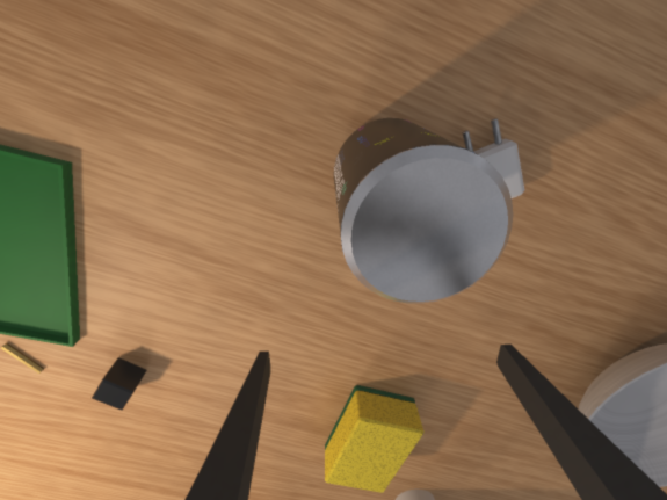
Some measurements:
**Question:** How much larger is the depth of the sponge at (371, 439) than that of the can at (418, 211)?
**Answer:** 173 mm

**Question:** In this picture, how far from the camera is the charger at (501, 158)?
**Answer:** 228 mm

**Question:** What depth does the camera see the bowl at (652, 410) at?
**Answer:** 359 mm

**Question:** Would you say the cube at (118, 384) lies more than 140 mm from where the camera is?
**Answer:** yes

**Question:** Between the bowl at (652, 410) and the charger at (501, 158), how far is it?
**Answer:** 338 mm

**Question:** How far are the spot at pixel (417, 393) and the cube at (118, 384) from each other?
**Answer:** 273 mm

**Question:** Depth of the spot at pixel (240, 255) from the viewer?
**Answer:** 271 mm

